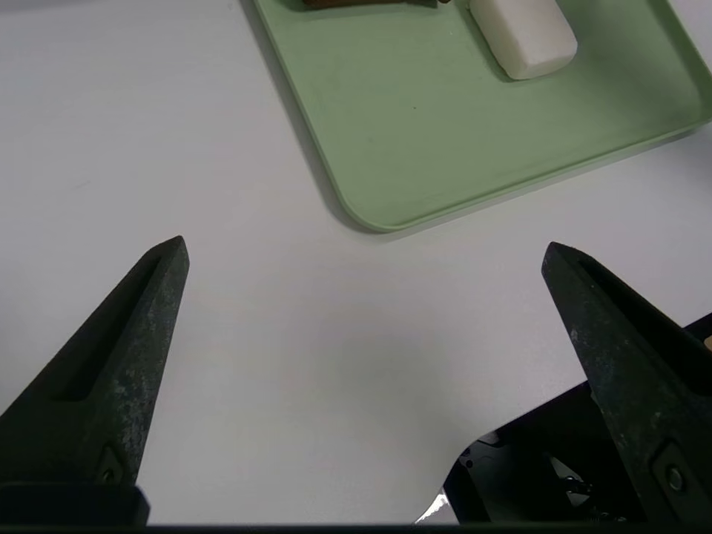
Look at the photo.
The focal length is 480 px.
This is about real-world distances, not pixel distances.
- Find the distance between point column 84, row 284 and point column 289, row 483. Use a full sentence.
- Taking depth into account, point column 84, row 284 and point column 289, row 483 are 16.4 centimeters apart.
- how far is it point column 83, row 391 to point column 386, row 228
Use a full sentence.
- In the real scene, point column 83, row 391 and point column 386, row 228 are separated by 25.6 centimeters, point to point.
- depth from camera for point column 386, row 228
Use a full sentence.
- The image puts point column 386, row 228 at a depth of 31.8 centimeters.
